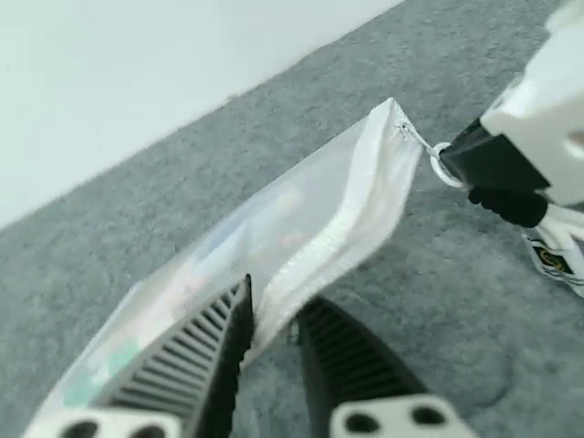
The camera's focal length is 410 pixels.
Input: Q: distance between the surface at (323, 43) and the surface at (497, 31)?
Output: around 20.8 centimetres
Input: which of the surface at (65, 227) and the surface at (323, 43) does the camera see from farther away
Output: the surface at (323, 43)
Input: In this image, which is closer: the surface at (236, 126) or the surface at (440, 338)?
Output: the surface at (440, 338)
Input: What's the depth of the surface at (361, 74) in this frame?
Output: around 46.5 centimetres
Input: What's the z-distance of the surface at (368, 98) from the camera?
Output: around 43.0 centimetres
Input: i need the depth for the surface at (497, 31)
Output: around 44.6 centimetres
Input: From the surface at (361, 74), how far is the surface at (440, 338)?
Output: around 32.5 centimetres
